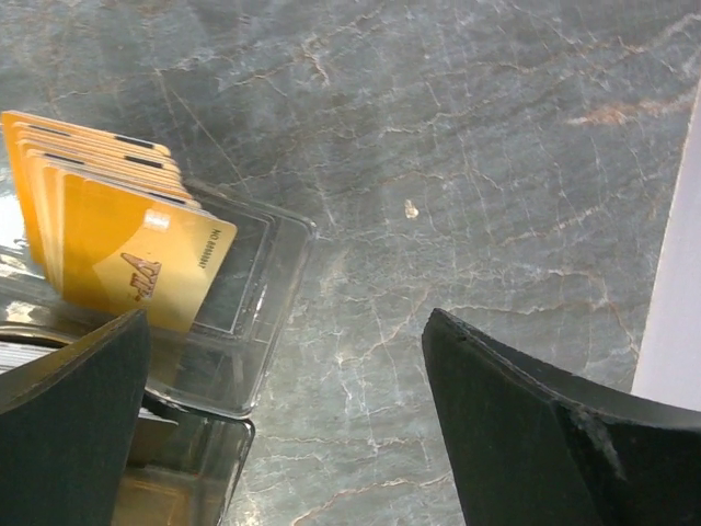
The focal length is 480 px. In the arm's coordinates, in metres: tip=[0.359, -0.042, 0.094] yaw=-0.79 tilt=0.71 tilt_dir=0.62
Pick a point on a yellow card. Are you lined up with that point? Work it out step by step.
Yellow card: pixel (147, 247)
Going straight down, the gripper lands at: (264, 264)
Offset right in the picture ~ -0.048 m
Offset up in the picture ~ 0.018 m
Picture right, in the arm's axes = (cos(yaw), sin(yaw)) = (cos(-0.79), sin(-0.79)) = (0.704, -0.710)
Picture up, in the arm's axes = (-sin(yaw), cos(yaw)) = (0.710, 0.704)
Move = offset right * picture right + offset up * picture up = -0.048 * (0.704, -0.710) + 0.018 * (0.710, 0.704) = (-0.021, 0.047) m
Target = tip + move = (0.359, -0.042) + (-0.021, 0.047) = (0.338, 0.005) m
Distance to move = sqrt((-0.021)**2 + 0.047**2) = 0.051 m
Lined up (within 0.02 m)? 0.051 >= 0.02, so no
